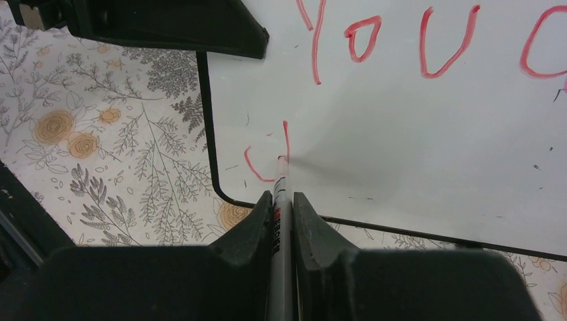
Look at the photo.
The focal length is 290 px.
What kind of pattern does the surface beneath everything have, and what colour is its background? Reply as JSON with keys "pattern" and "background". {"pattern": "floral and leafy", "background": "white"}
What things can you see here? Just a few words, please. Whiteboard, marker, black gripper, patterned cloth
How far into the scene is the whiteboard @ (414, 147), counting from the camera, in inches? Approximately 7.2 in
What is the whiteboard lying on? The whiteboard is lying on a surface with a plant print.
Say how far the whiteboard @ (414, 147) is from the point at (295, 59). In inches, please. Approximately 3.7 in
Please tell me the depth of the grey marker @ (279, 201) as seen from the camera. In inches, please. Approximately 5.7 in
